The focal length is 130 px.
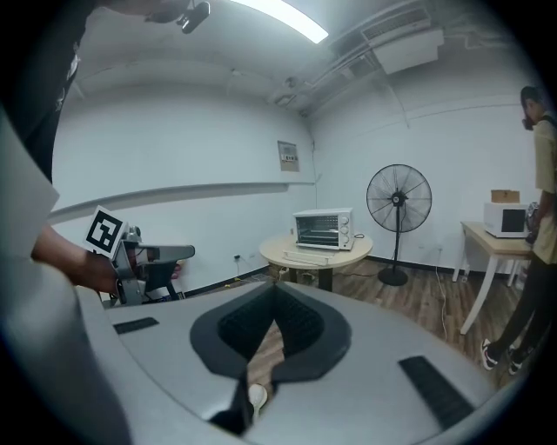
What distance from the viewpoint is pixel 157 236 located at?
1.30 metres

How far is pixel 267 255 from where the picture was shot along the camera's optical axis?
0.94m

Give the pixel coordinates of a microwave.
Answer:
[506,219]

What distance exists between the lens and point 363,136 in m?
1.70

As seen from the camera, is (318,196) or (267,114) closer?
(267,114)

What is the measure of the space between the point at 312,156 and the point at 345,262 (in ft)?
8.18

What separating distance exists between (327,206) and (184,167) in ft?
8.04

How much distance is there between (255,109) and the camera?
1.85 metres

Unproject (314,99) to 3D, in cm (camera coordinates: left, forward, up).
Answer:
(-74.7, 200.1, 237.3)

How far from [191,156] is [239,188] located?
0.80m

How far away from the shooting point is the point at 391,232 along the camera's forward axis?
1.60 m

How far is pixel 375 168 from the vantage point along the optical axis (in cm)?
166.5

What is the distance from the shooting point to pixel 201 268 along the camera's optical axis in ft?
5.28

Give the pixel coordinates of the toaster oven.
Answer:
(323,229)

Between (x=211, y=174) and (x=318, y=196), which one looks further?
(x=318, y=196)

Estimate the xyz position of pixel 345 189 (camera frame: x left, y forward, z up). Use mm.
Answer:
(-1224, 2137, 541)

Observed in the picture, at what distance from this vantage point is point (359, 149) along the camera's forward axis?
180.4 cm

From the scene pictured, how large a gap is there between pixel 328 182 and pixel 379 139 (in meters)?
1.17
